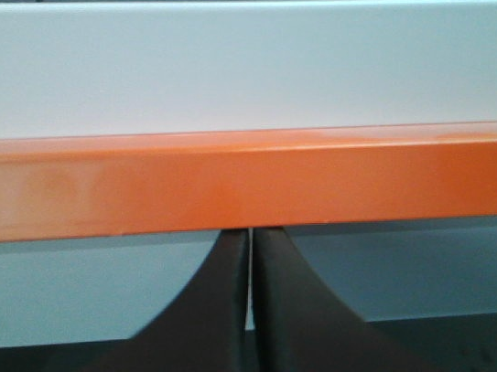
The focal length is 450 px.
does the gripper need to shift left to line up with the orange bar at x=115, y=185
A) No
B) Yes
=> B
